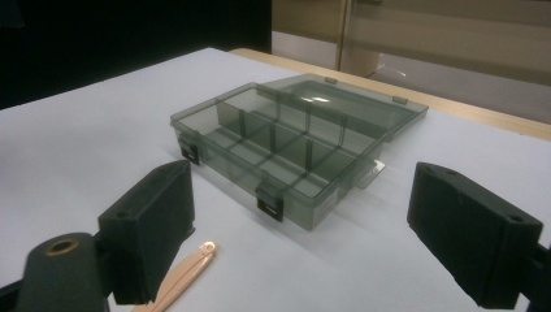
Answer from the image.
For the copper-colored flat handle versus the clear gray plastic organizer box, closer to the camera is the copper-colored flat handle.
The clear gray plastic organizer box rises 4.3 cm from the table.
